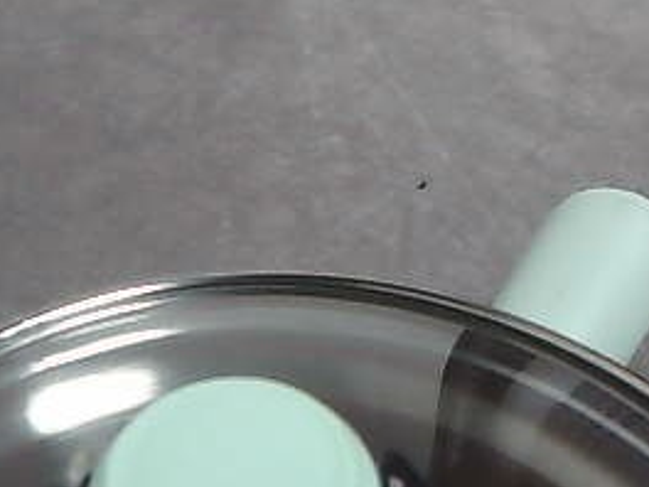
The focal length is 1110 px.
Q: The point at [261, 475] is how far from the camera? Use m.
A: 0.112 m
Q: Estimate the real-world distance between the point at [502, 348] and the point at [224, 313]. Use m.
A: 0.050 m
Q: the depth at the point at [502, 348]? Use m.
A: 0.193 m
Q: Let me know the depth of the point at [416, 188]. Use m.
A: 0.465 m
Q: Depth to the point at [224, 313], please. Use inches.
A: 8.0 in
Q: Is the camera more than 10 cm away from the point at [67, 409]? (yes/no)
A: yes
